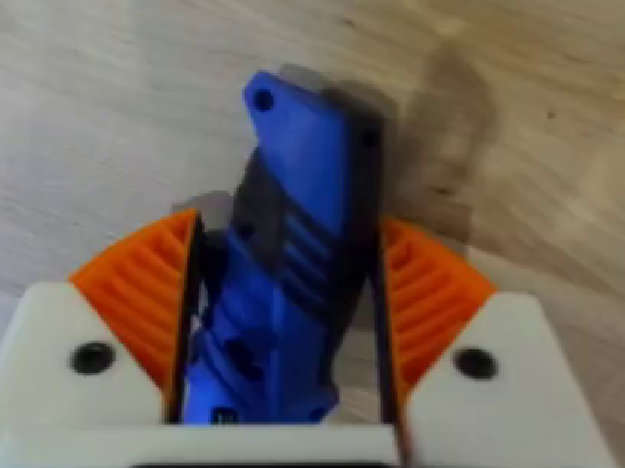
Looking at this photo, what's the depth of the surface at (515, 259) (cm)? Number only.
21.0
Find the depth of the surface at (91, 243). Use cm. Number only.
22.8
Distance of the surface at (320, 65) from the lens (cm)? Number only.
19.6
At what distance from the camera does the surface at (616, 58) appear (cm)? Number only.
18.6
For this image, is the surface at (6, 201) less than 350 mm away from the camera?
Yes
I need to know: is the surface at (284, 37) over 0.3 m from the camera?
No
